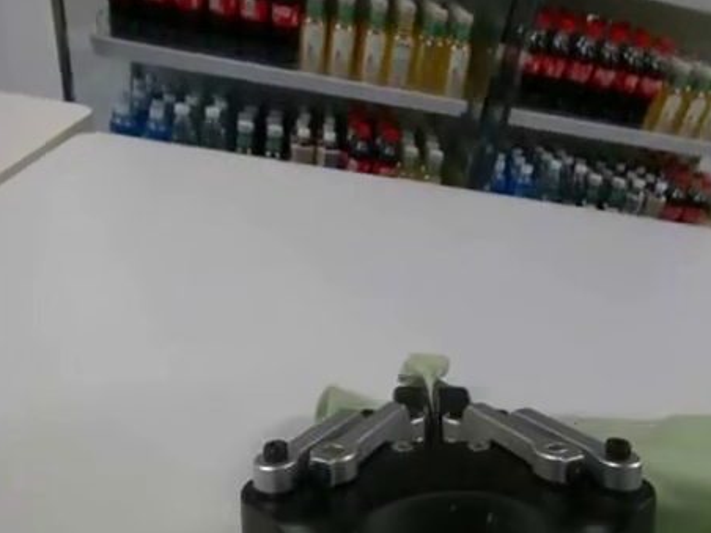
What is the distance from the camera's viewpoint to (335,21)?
117.3 centimetres

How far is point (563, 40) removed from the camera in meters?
1.18

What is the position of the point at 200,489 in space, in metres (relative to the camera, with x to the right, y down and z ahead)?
(-0.066, 0.096, 0.227)

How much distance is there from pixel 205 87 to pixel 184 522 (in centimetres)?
131.1

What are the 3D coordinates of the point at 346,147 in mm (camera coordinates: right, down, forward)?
(-18, -303, 1318)

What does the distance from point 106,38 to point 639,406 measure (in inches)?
48.54

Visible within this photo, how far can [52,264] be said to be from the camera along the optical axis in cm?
34.9

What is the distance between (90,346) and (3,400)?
0.05 metres

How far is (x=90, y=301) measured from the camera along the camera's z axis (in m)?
0.32

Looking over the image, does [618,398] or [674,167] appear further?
[674,167]

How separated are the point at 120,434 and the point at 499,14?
1.15 meters

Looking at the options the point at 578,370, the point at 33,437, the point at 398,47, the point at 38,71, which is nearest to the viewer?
the point at 33,437

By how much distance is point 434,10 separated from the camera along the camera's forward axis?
1180 mm

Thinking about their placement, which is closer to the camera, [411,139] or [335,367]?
[335,367]

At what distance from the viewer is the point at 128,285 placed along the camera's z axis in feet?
1.12

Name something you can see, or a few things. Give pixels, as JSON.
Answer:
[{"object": "green shirt", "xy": [425, 365]}]

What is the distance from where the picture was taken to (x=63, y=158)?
0.48 metres

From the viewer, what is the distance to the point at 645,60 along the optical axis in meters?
1.22
